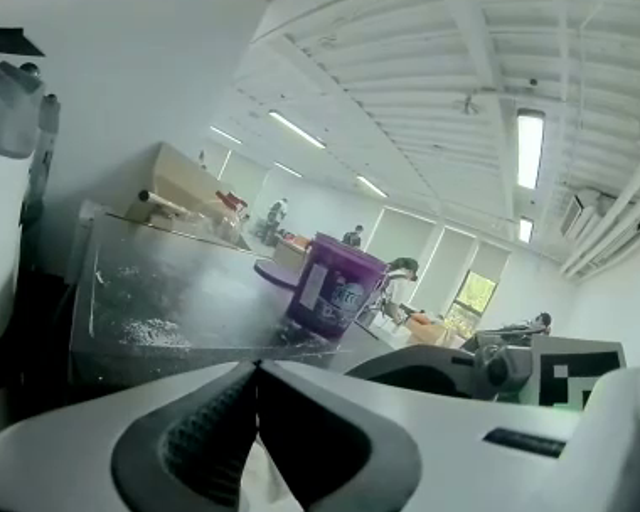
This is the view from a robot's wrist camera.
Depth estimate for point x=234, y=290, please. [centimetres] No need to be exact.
46cm
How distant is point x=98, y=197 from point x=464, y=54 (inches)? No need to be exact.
106in
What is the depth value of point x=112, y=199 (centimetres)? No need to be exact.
113cm
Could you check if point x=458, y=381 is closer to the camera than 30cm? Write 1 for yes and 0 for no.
1
